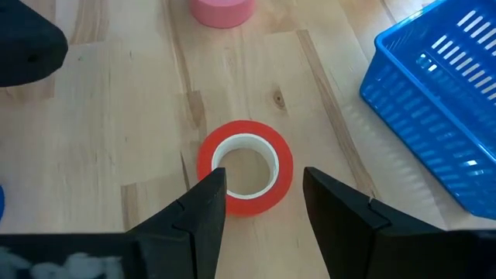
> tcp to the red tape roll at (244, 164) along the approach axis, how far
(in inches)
2.8
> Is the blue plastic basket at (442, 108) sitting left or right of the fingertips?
right
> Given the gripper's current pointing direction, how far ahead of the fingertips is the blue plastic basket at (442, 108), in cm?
5.0
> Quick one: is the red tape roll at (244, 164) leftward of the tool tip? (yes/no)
Yes.
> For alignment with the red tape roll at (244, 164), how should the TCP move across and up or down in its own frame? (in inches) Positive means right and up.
[-0.5, -1.1]
